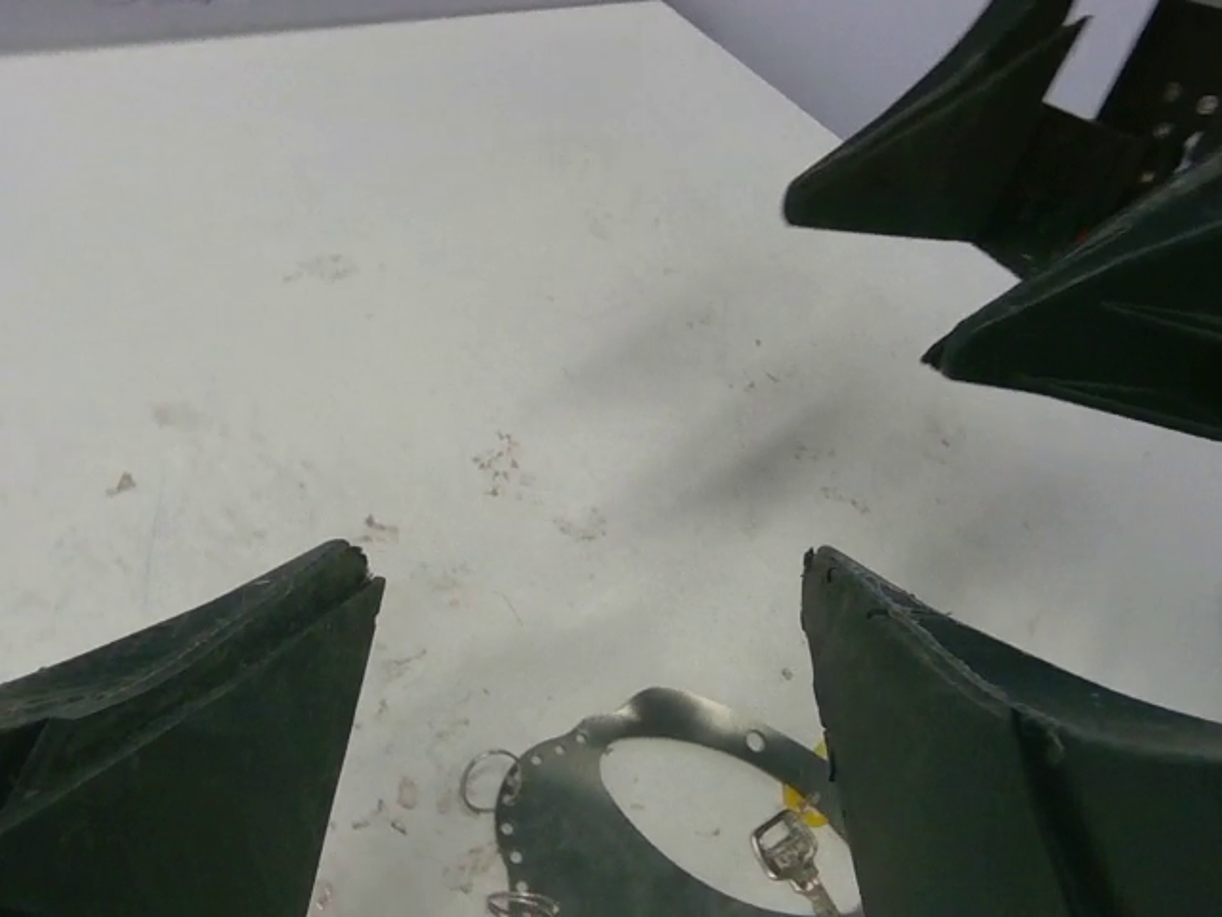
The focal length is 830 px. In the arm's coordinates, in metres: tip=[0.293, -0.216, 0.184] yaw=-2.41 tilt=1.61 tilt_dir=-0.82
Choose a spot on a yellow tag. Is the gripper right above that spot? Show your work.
Yellow tag: at (791, 793)
Going straight down, the gripper lands at: (419, 850)
Error right in the image ≈ 0.142 m
Error up in the image ≈ 0.037 m
Image right, in the arm's axes = (cos(yaw), sin(yaw)) = (cos(-2.41), sin(-2.41)) = (-0.744, -0.668)
Image up, in the arm's axes = (-sin(yaw), cos(yaw)) = (0.668, -0.744)
Move = error right × image right + error up × image up = 0.142 × (-0.744, -0.668) + 0.037 × (0.668, -0.744) = (-0.081, -0.122) m
Target = tip + move = (0.293, -0.216) + (-0.081, -0.122) = (0.212, -0.338) m
Distance to move = √((-0.081)² + (-0.122)²) = 0.146 m
Lined up (within 0.02 m)? 0.146 ≥ 0.02, so no
